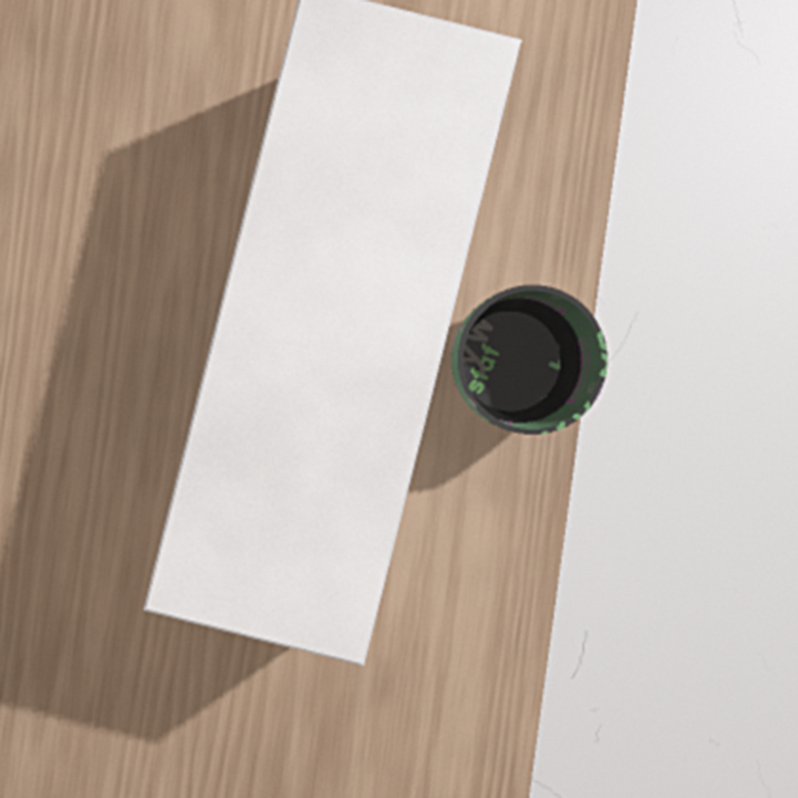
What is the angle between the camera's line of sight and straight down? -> around 4°
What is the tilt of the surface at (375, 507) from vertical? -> around 90°
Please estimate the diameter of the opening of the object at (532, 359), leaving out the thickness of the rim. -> around 0.044 m
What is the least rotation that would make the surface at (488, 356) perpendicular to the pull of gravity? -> around 0°
